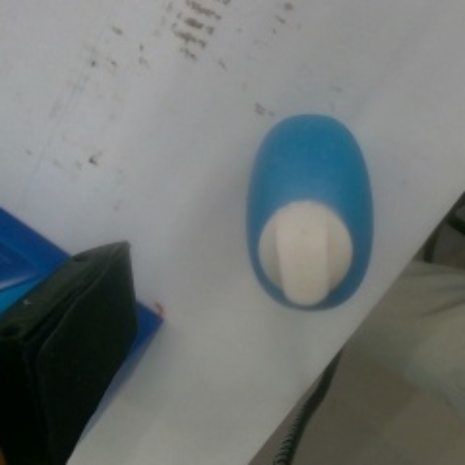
1. Does the white flip cap measure less than 10 mm from side to side? Return a boolean.
False
2. How far does the white flip cap lie from the point of view of this shot (mm)? Number only.
143
